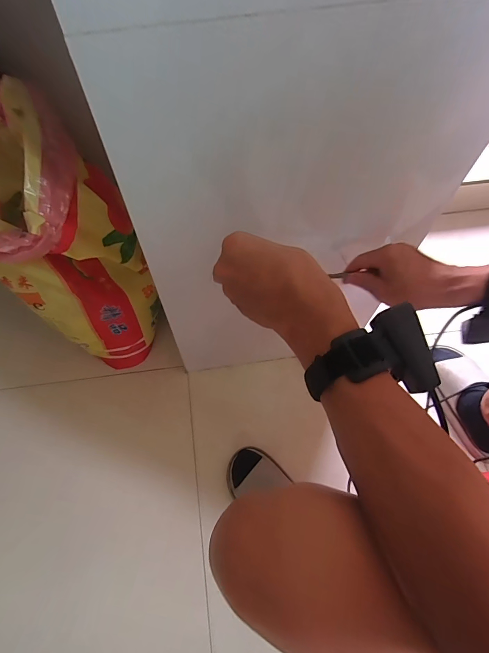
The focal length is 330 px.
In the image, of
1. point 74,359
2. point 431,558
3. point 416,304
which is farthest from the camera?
point 74,359

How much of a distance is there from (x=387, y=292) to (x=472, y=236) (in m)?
0.717

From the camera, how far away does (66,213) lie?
463 mm

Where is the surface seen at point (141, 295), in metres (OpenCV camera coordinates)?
(-0.224, -0.049, 0.700)

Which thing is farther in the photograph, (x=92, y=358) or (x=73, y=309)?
(x=92, y=358)

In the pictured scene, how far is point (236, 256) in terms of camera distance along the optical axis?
309 millimetres

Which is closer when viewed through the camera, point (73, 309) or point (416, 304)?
point (416, 304)

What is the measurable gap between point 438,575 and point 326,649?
0.085m

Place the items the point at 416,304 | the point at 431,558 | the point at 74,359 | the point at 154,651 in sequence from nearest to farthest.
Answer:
the point at 431,558 < the point at 416,304 < the point at 154,651 < the point at 74,359

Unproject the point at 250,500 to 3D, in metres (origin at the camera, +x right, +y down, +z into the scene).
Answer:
(0.002, 0.130, 0.221)

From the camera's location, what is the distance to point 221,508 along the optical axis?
2.214 ft

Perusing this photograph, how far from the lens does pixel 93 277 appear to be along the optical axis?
640 millimetres

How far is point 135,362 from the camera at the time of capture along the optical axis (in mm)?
781

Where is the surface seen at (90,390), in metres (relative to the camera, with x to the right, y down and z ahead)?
(-0.373, 0.167, 0.749)

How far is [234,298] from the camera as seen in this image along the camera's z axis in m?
0.328

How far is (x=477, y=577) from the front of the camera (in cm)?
16.5

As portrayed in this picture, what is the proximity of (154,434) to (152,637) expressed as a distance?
1.303 ft

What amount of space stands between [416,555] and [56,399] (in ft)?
2.587

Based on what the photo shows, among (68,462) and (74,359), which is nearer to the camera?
(68,462)

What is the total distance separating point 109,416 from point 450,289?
0.704 meters

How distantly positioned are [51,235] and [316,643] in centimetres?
52.6

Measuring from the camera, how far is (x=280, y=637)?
178 mm

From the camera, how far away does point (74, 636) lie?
501mm
